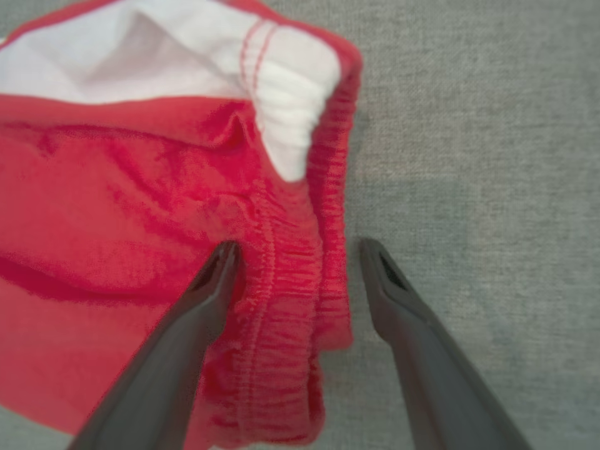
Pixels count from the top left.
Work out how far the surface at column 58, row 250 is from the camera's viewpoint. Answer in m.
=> approximately 0.122 meters
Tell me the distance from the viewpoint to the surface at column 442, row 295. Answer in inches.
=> approximately 3.9 inches
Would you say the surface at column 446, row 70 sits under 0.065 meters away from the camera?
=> no
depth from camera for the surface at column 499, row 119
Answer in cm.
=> approximately 9.4 centimeters
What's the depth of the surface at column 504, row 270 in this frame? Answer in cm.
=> approximately 9.6 centimeters
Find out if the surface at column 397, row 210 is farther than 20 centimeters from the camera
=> no
